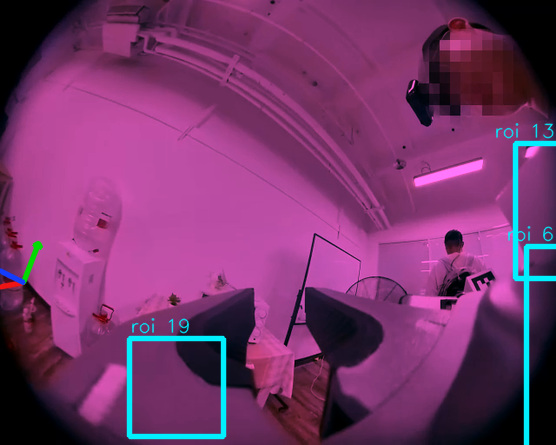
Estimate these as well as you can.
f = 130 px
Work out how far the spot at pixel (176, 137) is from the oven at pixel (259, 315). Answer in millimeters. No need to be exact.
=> 1613 millimeters
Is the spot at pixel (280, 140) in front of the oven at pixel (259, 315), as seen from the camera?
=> no
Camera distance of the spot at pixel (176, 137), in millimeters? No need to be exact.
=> 918 millimeters
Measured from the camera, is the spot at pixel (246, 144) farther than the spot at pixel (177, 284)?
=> yes
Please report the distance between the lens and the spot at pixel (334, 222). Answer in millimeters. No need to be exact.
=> 2074 millimeters
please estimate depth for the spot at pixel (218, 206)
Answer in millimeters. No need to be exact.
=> 1094 millimeters
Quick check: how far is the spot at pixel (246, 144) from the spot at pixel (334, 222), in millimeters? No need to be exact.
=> 1732 millimeters
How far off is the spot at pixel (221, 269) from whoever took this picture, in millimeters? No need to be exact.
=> 1021 millimeters
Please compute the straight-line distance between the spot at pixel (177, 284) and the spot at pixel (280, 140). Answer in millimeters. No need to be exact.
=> 2043 millimeters
